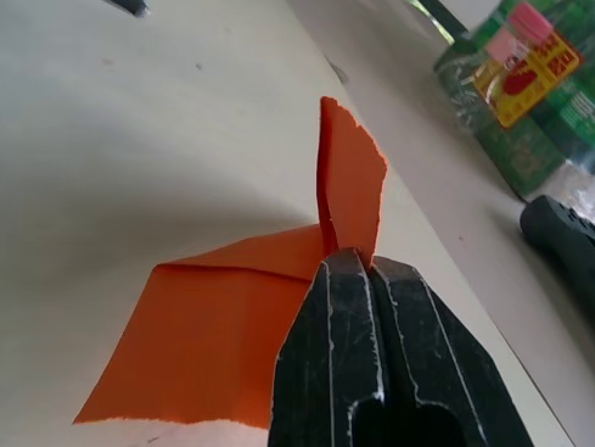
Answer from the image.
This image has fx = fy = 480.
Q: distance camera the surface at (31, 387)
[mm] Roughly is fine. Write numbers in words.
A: one hundred thirty-three millimetres
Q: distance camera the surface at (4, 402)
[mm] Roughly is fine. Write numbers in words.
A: one hundred twenty-eight millimetres
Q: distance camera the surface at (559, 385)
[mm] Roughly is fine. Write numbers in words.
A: two hundred sixty-one millimetres
